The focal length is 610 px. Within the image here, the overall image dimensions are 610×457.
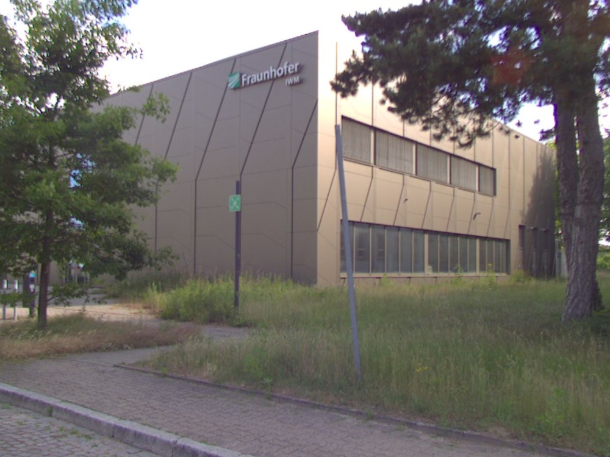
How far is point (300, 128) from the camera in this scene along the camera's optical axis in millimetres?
23459

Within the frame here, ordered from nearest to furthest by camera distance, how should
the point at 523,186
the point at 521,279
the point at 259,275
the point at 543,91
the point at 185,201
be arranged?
the point at 543,91 < the point at 259,275 < the point at 185,201 < the point at 521,279 < the point at 523,186

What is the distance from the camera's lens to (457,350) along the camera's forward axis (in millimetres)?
8142

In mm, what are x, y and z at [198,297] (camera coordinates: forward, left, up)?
(16876, 3002, -1887)

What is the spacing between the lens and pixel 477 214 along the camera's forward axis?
34.8 m

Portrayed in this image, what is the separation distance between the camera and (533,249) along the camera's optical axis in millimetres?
42698

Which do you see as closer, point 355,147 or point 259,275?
point 259,275

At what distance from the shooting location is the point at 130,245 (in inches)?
471

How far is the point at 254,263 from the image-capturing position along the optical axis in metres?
24.5

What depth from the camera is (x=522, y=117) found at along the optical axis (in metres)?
9.39

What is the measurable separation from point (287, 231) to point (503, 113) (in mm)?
14620

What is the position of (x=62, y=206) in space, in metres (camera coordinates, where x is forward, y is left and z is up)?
(9.51, 3.90, 0.35)

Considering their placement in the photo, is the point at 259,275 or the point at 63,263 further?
the point at 259,275

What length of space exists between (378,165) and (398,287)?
5158mm

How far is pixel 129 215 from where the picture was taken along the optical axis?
34.3ft

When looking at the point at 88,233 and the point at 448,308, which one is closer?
the point at 88,233

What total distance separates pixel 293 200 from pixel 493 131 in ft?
45.3

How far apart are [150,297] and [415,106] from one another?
1208 centimetres

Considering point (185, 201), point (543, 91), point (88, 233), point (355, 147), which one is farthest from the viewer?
point (185, 201)

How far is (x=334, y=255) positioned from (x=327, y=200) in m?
2.08

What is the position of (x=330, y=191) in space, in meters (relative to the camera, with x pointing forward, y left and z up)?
(23.45, -0.96, 1.39)

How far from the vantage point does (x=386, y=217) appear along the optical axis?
2674 centimetres

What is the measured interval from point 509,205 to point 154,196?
102ft
